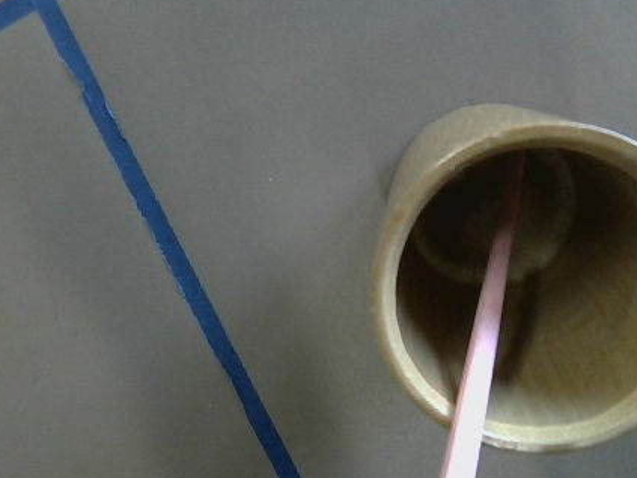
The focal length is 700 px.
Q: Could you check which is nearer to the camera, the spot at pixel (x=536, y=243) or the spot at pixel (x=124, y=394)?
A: spot at pixel (x=536, y=243)
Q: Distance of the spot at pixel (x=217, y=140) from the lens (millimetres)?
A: 300
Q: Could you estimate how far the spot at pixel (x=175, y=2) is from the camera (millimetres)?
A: 291
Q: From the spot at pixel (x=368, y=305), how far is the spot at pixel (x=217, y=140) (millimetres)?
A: 97
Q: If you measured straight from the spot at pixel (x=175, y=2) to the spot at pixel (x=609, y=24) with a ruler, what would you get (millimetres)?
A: 175
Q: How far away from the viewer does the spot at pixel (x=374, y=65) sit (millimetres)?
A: 284
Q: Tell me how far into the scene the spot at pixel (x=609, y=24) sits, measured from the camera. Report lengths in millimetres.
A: 268
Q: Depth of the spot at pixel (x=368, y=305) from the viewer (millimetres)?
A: 306
